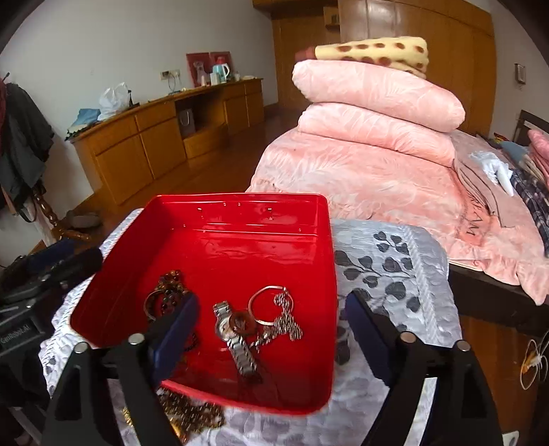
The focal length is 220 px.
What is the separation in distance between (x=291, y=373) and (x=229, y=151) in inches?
77.55

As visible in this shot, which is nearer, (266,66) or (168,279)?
(168,279)

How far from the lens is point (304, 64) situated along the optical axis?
0.66m

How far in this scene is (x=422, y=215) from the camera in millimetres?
527

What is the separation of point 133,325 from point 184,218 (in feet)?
0.57

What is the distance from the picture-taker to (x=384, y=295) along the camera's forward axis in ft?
0.71

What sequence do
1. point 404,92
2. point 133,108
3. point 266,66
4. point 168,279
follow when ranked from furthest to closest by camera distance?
point 266,66
point 133,108
point 404,92
point 168,279

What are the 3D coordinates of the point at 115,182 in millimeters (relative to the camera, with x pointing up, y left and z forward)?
(300, 1095, 1195)

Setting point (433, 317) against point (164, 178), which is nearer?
point (433, 317)

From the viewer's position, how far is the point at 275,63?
10.518ft

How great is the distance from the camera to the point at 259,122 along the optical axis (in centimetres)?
260.1

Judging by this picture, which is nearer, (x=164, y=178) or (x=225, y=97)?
(x=164, y=178)

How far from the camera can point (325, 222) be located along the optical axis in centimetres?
23.8

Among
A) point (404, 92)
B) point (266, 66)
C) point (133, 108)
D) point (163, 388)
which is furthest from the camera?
point (266, 66)

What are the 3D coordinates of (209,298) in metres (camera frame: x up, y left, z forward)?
(-0.086, 0.074, 0.230)

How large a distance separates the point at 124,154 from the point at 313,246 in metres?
1.51

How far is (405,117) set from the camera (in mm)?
593

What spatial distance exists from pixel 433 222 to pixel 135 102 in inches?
89.28

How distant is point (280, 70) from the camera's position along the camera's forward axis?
3251 millimetres

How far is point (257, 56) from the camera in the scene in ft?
9.03

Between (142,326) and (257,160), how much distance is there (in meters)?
1.66

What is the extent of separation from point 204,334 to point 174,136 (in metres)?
1.75

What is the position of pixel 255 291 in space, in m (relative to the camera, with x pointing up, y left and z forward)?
(-0.077, 0.022, 0.237)
